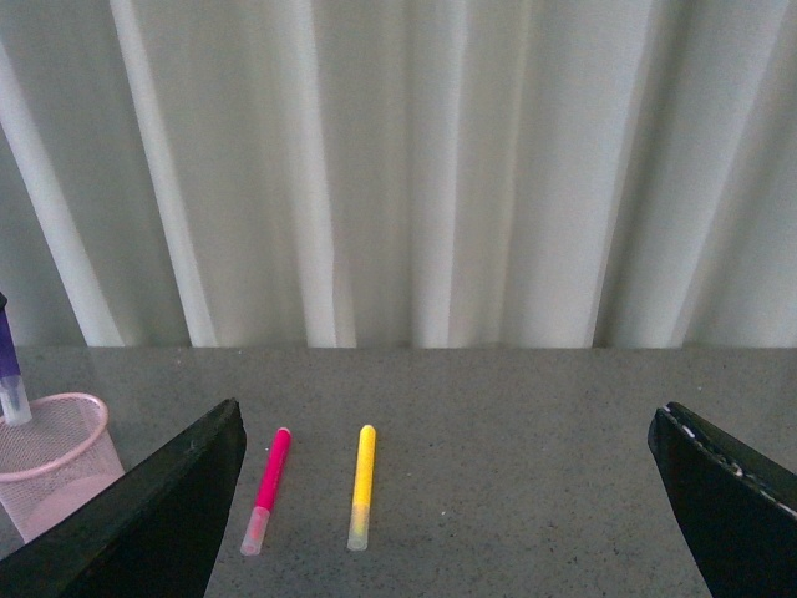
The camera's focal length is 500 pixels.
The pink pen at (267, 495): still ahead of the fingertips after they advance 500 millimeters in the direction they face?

No.

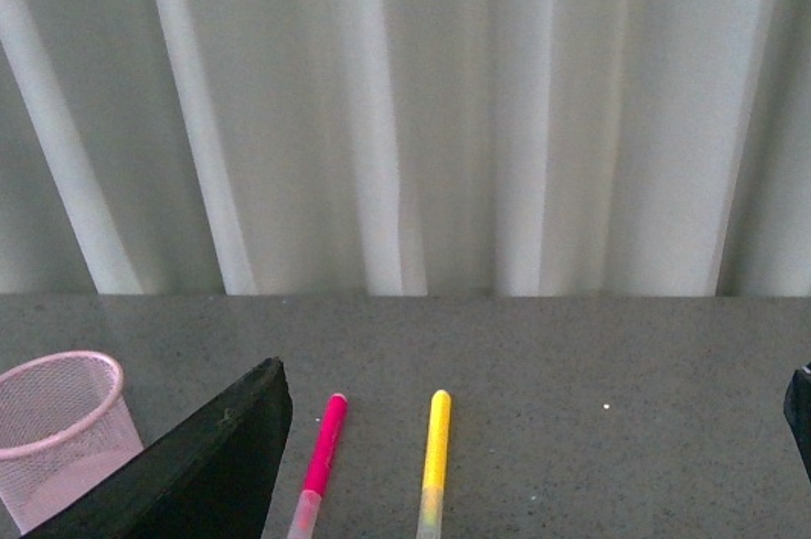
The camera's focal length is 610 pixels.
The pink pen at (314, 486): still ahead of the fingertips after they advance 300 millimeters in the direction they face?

No.

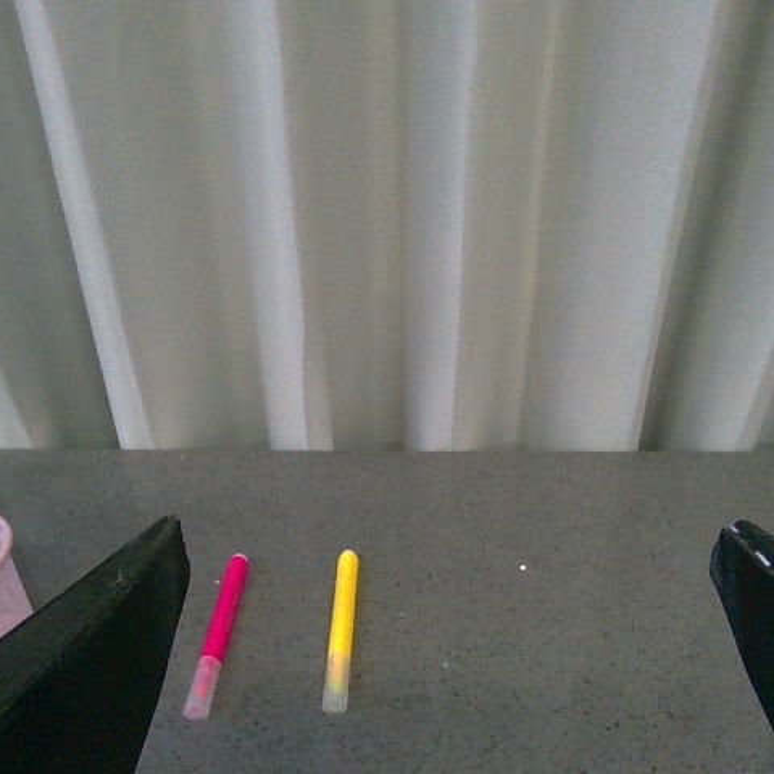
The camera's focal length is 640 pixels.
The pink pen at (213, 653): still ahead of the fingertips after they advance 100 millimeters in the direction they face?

Yes.

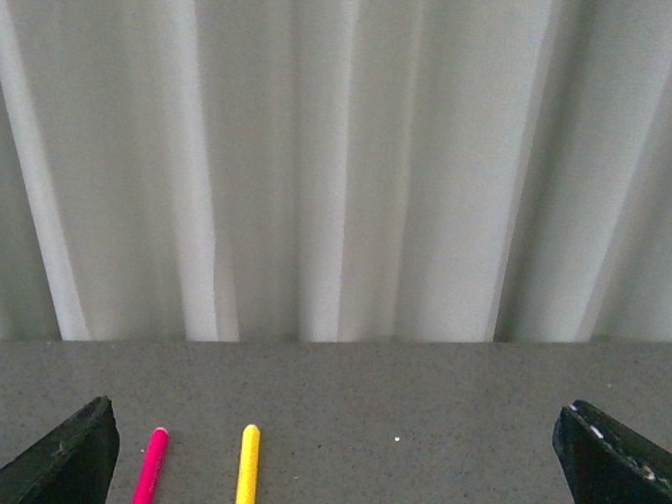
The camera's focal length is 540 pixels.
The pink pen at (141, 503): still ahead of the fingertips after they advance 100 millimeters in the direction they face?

Yes.

